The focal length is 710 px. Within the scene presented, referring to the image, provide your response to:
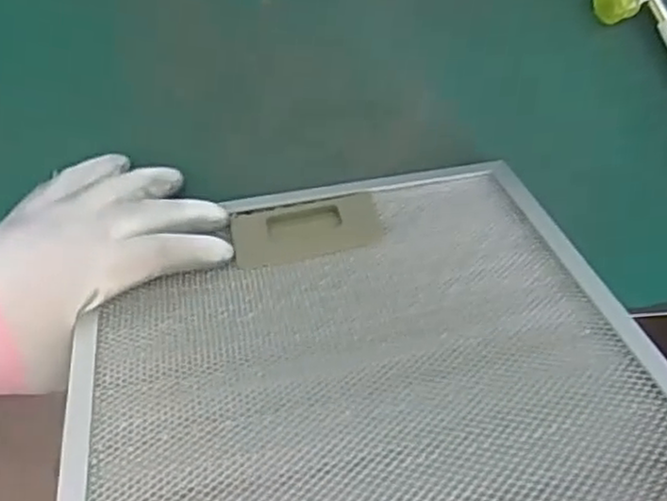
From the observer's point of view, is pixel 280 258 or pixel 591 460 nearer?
pixel 591 460

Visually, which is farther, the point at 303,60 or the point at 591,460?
the point at 303,60

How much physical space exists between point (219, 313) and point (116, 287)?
0.174ft

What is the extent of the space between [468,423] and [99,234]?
8.42 inches

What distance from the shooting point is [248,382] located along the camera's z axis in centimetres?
32.7

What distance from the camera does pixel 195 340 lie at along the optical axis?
35.4 centimetres

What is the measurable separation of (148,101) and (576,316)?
11.53 inches

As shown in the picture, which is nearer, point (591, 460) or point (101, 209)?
point (591, 460)

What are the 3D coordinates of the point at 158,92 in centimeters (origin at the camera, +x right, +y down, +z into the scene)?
(-10.8, -9.5, 46.2)

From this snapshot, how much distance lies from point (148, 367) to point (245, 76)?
8.27 inches

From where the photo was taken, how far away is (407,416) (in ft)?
0.971

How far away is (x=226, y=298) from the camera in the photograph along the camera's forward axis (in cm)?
37.9

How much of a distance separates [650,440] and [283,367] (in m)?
0.163

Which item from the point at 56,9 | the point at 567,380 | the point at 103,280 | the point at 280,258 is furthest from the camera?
the point at 56,9

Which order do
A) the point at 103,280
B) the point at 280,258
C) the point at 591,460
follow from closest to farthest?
1. the point at 591,460
2. the point at 103,280
3. the point at 280,258

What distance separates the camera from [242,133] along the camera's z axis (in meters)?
0.465

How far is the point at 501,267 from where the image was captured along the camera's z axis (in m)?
0.365

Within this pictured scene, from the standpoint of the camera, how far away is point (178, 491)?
282mm

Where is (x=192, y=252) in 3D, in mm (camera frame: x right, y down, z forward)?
(-74, 3, 387)

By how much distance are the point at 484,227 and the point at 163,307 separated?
0.179 m

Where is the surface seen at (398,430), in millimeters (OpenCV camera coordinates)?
(28, 77, 291)

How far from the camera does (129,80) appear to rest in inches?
18.05

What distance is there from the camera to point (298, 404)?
0.311 metres
